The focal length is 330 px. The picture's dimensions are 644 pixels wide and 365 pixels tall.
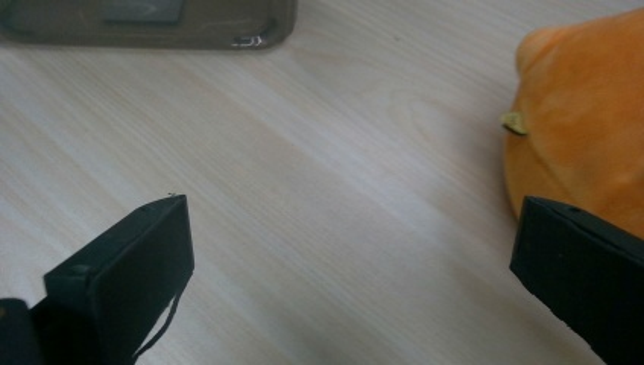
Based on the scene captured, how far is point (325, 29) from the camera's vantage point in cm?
22.6

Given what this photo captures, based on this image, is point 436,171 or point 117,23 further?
point 117,23

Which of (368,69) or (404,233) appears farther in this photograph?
(368,69)

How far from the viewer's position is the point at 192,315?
0.144 m

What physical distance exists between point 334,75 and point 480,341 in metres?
0.165

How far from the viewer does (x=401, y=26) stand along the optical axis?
232mm

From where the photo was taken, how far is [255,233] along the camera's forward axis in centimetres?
16.2

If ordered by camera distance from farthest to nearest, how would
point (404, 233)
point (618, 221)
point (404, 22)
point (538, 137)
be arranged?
point (404, 22) > point (404, 233) > point (538, 137) > point (618, 221)

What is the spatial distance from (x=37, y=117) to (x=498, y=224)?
0.849 ft

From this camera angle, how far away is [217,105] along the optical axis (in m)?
0.194

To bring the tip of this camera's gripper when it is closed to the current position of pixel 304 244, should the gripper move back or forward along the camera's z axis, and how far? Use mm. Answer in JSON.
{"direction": "forward", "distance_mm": 49}

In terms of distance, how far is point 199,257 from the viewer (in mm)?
155

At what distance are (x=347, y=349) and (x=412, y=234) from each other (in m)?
0.063

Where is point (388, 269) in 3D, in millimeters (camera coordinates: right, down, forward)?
(32, 42, 159)

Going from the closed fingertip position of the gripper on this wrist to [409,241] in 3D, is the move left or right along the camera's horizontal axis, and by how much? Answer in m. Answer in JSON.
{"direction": "right", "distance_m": 0.036}

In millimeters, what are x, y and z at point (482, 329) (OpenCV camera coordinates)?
(74, 67, 150)

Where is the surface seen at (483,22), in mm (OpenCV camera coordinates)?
(120, -118, 240)

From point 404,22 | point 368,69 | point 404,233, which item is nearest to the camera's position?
point 404,233

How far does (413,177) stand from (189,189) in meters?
0.120

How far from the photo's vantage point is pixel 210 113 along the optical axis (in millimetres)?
191

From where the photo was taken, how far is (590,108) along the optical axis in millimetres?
122

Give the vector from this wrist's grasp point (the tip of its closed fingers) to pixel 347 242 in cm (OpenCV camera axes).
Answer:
(0.4, 2.1, 5.1)

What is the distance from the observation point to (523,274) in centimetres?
8.2

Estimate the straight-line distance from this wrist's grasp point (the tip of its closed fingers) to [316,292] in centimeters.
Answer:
5.9

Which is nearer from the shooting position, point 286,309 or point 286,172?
point 286,309

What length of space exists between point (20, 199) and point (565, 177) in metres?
0.247

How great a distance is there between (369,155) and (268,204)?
0.063 meters
